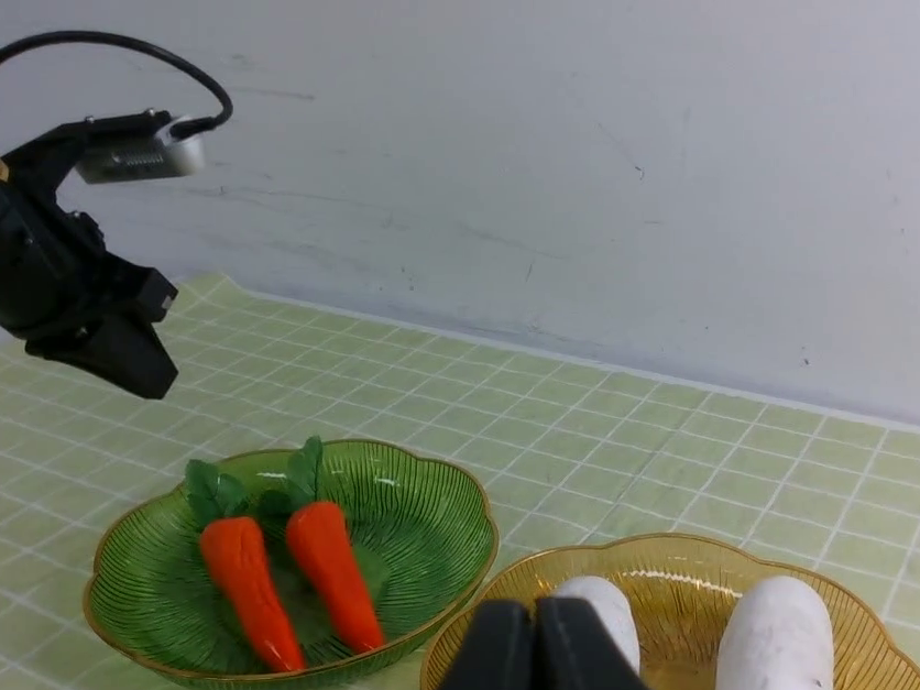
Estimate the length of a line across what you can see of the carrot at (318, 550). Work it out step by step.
Actual size ≈ 3.5 cm
Endpoints: (294, 558), (349, 541)
Apparent size = √((349 - 294)² + (558 - 541)²) = 58 px
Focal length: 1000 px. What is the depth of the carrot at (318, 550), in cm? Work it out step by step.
Distance = focal length · actual size / apparent size = 1000 · 3.5 / 58 = 60.3 cm
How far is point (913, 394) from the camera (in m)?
0.795
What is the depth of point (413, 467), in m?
0.701
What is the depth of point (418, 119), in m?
0.909
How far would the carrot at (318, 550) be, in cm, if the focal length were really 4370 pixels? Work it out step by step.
Distance = focal length · actual size / apparent size = 4370 · 3.5 / 58 = 263.7 cm
